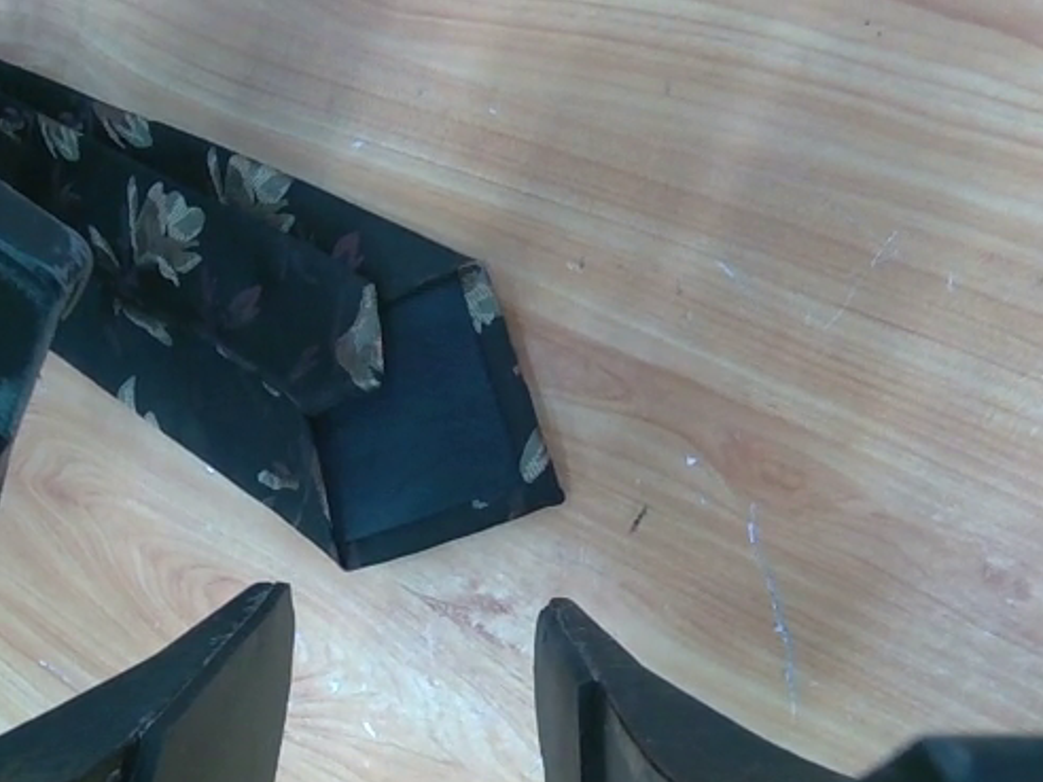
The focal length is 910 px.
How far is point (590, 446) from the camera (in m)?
0.205
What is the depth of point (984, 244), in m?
0.170
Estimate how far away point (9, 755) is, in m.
0.081
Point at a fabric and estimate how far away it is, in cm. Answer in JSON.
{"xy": [293, 333], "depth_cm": 21.5}
